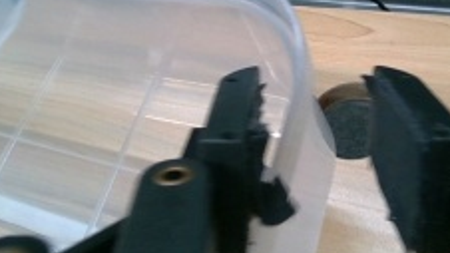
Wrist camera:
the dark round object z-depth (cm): 24.9
